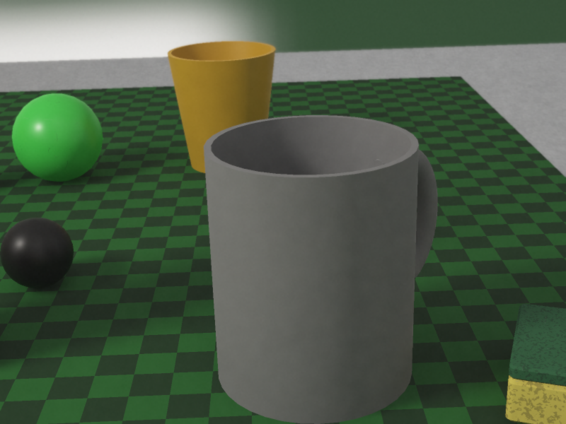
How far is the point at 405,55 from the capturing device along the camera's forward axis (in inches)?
183.18

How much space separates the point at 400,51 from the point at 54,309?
448.2 centimetres

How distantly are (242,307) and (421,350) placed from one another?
4.16 inches

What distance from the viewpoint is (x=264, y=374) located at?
0.354m

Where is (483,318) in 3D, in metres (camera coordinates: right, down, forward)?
(0.103, 0.054, 0.437)

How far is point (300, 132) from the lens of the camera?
40.0 centimetres

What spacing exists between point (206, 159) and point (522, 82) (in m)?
3.851

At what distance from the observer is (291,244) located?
0.328 meters

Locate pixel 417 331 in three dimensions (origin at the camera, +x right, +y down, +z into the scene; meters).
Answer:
(0.067, 0.060, 0.426)

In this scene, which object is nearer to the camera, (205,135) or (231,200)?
(231,200)

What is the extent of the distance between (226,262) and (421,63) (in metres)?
4.223

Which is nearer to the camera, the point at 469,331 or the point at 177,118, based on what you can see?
the point at 469,331

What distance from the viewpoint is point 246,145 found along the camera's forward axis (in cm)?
39.1

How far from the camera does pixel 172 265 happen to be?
508 mm

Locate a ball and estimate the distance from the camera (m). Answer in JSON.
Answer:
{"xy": [37, 252], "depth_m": 0.462}

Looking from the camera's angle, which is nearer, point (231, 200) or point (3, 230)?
point (231, 200)

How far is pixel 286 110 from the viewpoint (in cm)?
84.1

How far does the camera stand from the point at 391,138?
0.379 m
